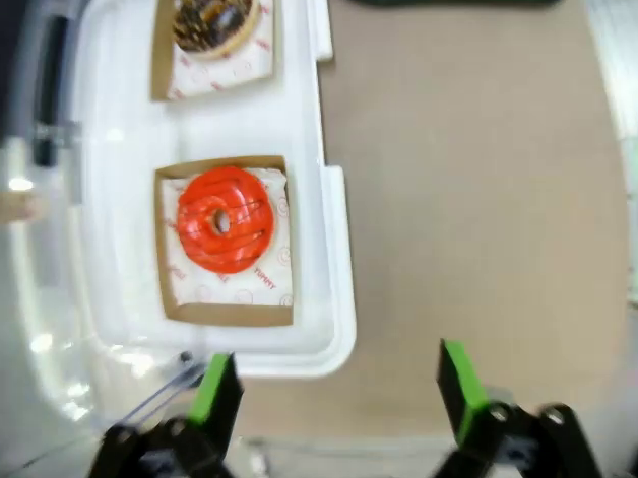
In this photo, of the spot at [236, 230] and the spot at [74, 334], the one closer to the camera is the spot at [236, 230].
The spot at [229, 42] appears at a camera distance of 0.302 m.
The picture puts the spot at [228, 250] at a depth of 0.302 m.
Depth comparison of the spot at [124, 399] and the spot at [313, 219]: the farther is the spot at [124, 399].
The camera sees the spot at [90, 407] at a depth of 0.411 m.
The actual distance between the spot at [313, 219] and the spot at [228, 250] is close to 0.079 m.
